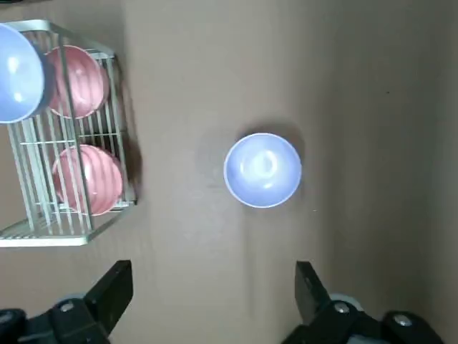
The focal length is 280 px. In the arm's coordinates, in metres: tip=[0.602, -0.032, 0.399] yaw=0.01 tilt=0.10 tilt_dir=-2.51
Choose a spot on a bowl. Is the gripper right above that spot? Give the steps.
Bowl: pixel (262, 168)
Where the gripper would land: (245, 165)
Gap right in the picture ≈ 0.034 m
Gap up in the picture ≈ -0.006 m
Picture right, in the arm's axes = (cos(yaw), sin(yaw)) = (cos(0.01), sin(0.01)) = (1.000, 0.010)
Picture up, in the arm's axes = (-sin(yaw), cos(yaw)) = (-0.010, 1.000)
Move = gap right × picture right + gap up × picture up = 0.034 × (1.000, 0.010) + (-0.006) × (-0.010, 1.000) = (0.034, -0.006) m
New position = tip + move = (0.602, -0.032) + (0.034, -0.006) = (0.636, -0.038) m
Distance to move = √(0.034² + (-0.006)²) = 0.035 m
Lined up (within 0.02 m)? 0.035 ≥ 0.02, so no
